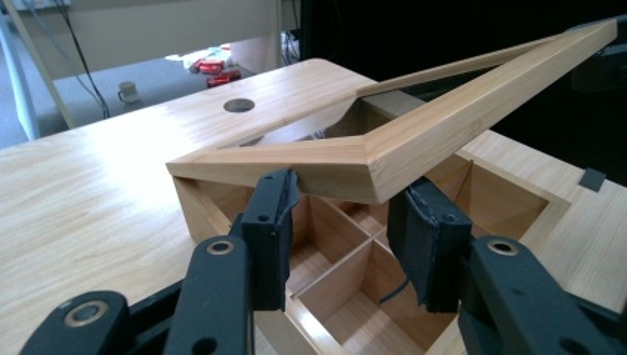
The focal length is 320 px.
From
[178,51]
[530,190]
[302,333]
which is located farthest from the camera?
[178,51]

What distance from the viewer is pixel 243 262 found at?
64mm

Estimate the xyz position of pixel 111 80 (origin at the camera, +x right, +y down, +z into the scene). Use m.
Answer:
(-1.324, -0.637, 2.090)

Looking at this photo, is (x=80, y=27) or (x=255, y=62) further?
(x=255, y=62)

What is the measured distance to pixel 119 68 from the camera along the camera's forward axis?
2235 mm

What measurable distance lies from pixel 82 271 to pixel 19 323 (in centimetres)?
4.9

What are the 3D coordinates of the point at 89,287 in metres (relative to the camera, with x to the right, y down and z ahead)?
(-0.186, 0.092, 0.265)

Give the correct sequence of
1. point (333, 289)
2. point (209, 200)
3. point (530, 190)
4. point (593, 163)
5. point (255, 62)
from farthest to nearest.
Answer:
point (255, 62) → point (593, 163) → point (530, 190) → point (209, 200) → point (333, 289)

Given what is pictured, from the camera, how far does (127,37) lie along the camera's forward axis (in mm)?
1429

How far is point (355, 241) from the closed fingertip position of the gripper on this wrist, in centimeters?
13.3

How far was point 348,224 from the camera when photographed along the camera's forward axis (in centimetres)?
23.6

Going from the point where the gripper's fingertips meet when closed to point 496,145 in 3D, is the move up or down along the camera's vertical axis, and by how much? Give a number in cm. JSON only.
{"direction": "up", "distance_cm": 5.2}

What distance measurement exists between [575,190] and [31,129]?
6.158ft

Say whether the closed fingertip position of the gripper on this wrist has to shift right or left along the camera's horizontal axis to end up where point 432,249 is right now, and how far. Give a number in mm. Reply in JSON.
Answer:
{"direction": "right", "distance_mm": 17}

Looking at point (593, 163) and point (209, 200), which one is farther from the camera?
point (593, 163)

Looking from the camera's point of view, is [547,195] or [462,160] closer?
[547,195]

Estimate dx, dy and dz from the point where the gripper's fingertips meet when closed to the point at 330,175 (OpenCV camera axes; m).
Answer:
(-0.005, -0.008, -0.023)

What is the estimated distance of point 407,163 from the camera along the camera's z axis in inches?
3.42

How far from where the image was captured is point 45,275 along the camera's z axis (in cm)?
27.1

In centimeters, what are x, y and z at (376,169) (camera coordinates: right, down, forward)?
(1.6, -0.2, 8.0)

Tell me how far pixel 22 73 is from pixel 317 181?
178.7 centimetres

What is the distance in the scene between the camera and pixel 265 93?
1.808 feet

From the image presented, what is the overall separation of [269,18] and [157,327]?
2.08 m

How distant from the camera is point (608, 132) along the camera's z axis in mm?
894

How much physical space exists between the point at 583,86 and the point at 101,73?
8.584ft

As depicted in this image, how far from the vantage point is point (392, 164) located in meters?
0.08

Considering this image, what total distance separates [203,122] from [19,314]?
301 millimetres
